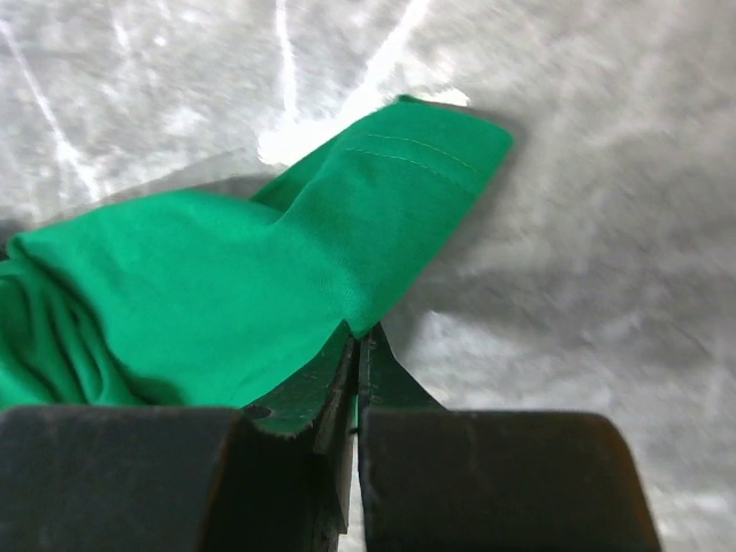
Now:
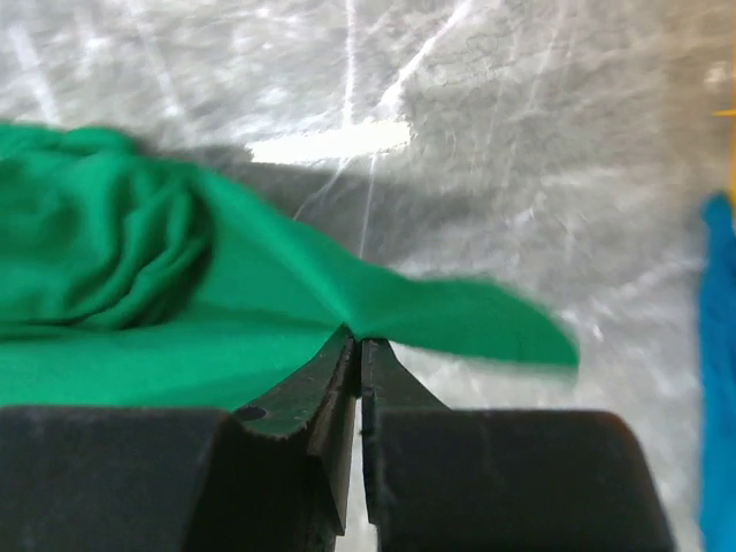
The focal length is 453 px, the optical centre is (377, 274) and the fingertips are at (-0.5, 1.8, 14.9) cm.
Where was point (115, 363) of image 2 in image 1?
out of view
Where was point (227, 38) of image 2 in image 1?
[107, 33]
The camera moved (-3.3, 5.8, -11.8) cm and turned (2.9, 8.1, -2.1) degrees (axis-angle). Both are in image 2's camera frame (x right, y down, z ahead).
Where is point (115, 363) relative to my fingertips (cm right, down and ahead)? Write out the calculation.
Same point in image 1: out of view, so can't triangulate
Depth by eye ≈ 22.3 cm
Right of the camera ≈ -13.0 cm
Down from the camera ≈ 4.5 cm
Offset = (right, down, depth) - fingertips = (-13.0, 4.5, 22.3) - (-0.5, 1.8, 14.9) = (-12.5, 2.7, 7.4) cm
Is that point where the fingertips would close? no
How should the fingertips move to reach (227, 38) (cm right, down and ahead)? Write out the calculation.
Same point in image 1: (107, 33)
Lens distortion: small
With the camera's turn undone = (107, 33) rotated by (-2.9, -8.1, 2.1) degrees = (31, 28)
Shift in x = 31 - 227 = -196 px
Pixels from centre = 31 - 377 = -346 px
Depth = (focal length * move right - pixels from centre * move ahead) / shift = (453 * (-3.3) - (-346) * (-11.8)) / (-196) = (-1494.9 - 4082.8) / (-196) = -5577.7 / (-196) = 28.5 cm
Right of the camera = (x - centre x) * depth / focal length = (227 - 377) * 28.5 / 453 = -9.4 cm
Down from the camera = (y - centre y) * depth / focal length = (38 - 274) * 28.5 / 453 = -14.8 cm
Offset = (right, down, depth) - fingertips = (-9.4, -14.8, 28.5) - (-0.5, 1.8, 14.9) = (-8.9, -16.6, 13.6) cm
Is that point where the fingertips would close? no
